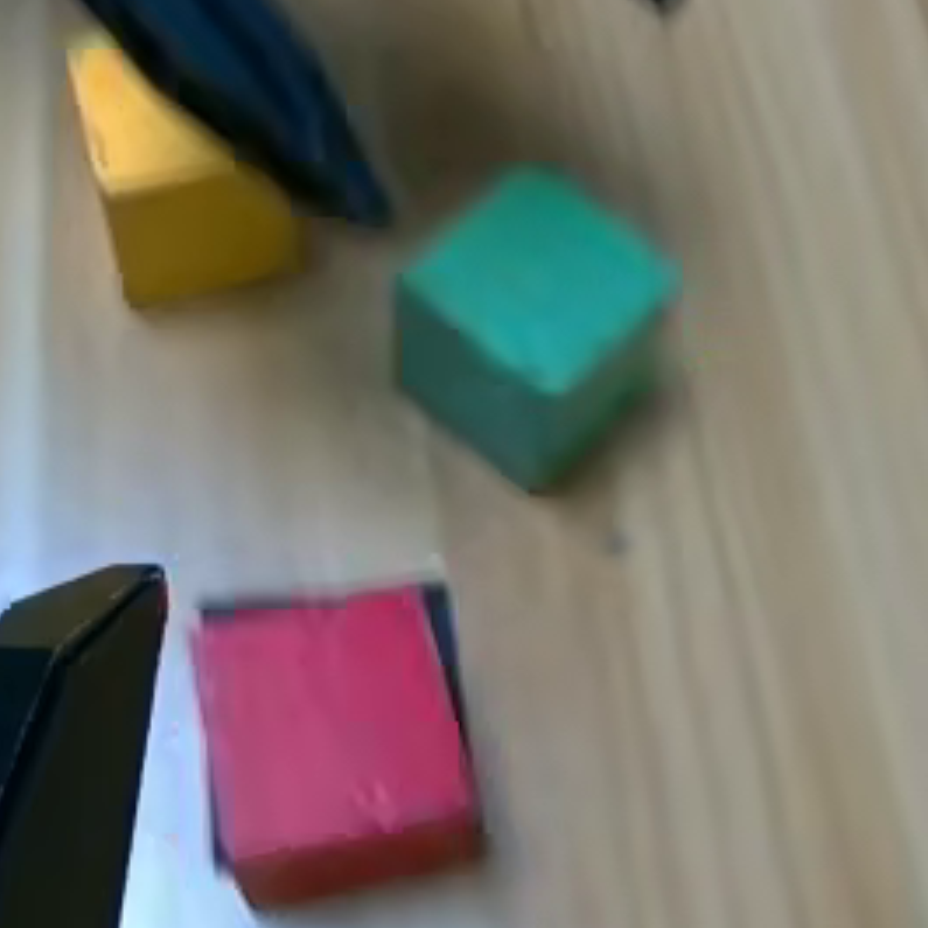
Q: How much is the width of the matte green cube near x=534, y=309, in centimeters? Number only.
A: 5.1
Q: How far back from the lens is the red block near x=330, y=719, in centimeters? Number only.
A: 22.7
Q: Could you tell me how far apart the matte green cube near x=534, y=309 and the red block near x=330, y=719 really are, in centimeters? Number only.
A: 9.1
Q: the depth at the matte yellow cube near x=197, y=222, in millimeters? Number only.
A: 287
